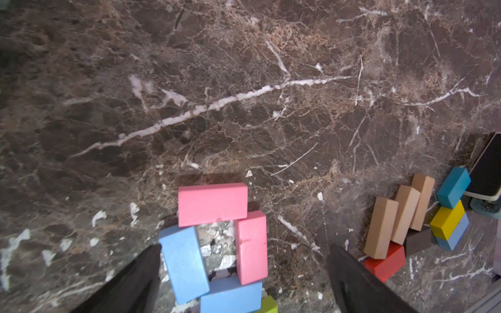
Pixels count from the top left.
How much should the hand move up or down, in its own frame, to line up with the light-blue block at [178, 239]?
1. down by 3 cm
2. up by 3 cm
1
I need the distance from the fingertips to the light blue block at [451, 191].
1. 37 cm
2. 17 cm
1
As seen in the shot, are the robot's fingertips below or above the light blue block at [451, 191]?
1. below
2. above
1
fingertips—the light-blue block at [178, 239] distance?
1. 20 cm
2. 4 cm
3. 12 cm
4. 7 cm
4
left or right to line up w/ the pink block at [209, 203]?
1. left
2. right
1
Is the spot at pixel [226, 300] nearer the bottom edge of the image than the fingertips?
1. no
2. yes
2
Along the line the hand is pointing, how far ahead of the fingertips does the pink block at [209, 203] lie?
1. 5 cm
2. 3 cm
1
